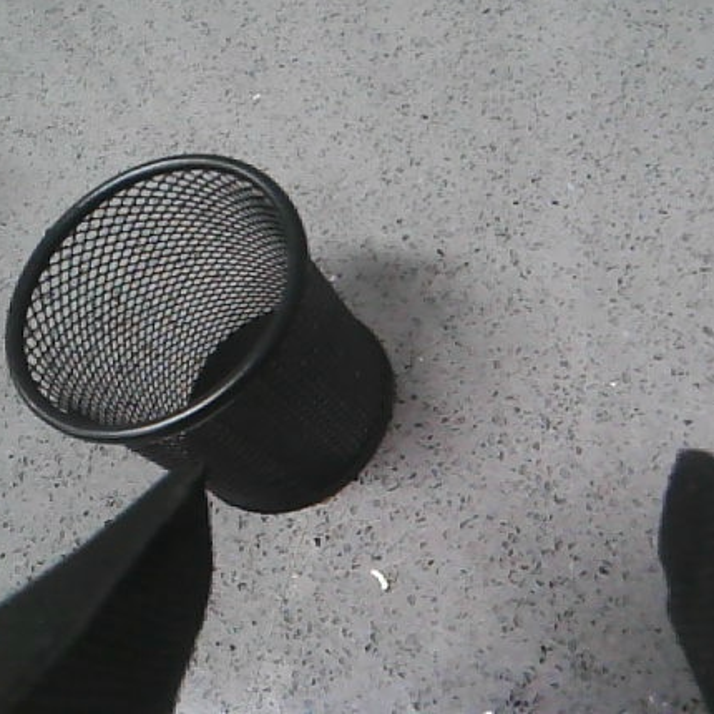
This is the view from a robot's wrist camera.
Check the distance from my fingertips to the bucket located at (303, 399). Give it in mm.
Distance is 124 mm.
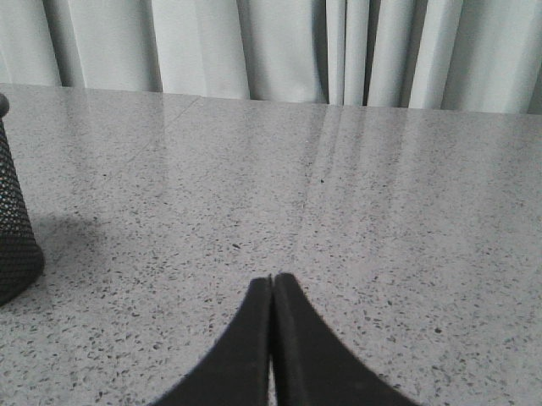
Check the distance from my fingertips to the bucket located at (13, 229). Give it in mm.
Distance is 172 mm.
